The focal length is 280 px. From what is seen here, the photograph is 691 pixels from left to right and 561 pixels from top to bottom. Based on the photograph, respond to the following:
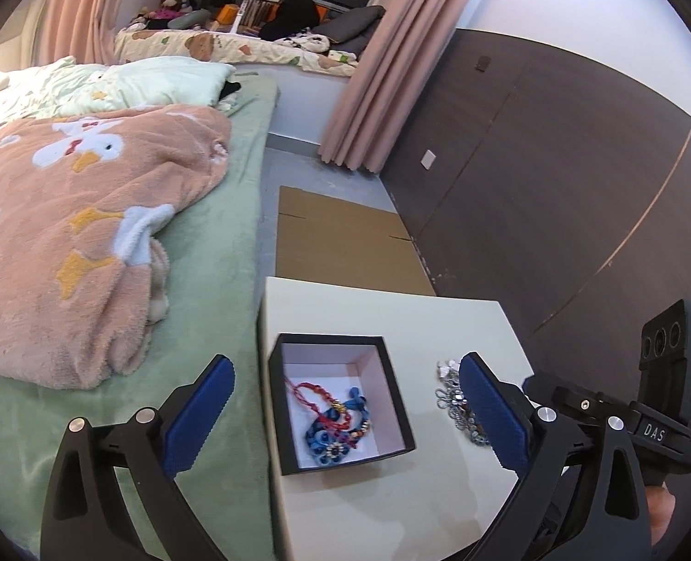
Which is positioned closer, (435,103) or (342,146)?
(435,103)

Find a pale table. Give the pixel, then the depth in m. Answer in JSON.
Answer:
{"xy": [391, 512], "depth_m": 0.203}

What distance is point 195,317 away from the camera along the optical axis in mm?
271

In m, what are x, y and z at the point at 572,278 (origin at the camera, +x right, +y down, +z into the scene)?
(0.666, -0.002, 0.635)

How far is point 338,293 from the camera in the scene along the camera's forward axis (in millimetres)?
375

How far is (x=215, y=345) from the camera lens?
26.4cm

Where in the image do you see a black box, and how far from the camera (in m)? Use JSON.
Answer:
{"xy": [394, 397], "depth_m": 0.242}

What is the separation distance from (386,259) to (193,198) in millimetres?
974

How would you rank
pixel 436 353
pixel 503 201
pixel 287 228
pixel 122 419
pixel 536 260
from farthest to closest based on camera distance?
pixel 287 228 > pixel 503 201 > pixel 536 260 > pixel 436 353 > pixel 122 419

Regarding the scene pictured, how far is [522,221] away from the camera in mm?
825

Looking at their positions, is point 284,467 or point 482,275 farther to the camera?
point 482,275

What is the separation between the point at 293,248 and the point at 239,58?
1166mm

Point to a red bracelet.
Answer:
(318, 399)

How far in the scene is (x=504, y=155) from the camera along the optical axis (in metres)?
0.901

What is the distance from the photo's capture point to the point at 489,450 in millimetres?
285

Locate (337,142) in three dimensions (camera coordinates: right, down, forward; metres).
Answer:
(-0.047, -0.802, 1.506)

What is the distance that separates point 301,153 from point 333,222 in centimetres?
70.2

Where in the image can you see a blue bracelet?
[334, 440]

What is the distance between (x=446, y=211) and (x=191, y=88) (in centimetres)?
111.7

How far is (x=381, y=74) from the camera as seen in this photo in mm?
1228

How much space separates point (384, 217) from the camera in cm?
151.2

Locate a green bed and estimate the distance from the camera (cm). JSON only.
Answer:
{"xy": [226, 268], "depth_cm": 33.4}
